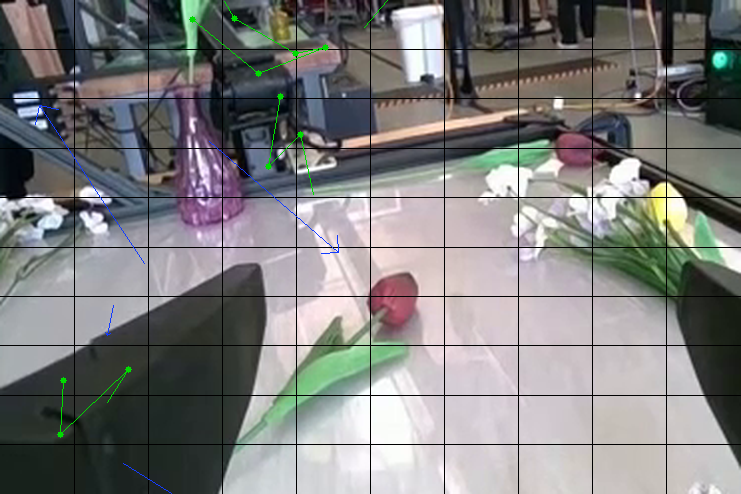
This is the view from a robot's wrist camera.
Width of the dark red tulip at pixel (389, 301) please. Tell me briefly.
Somewhere near 3.5 cm.
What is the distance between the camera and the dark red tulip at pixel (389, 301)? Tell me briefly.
Approximately 44.4 cm.
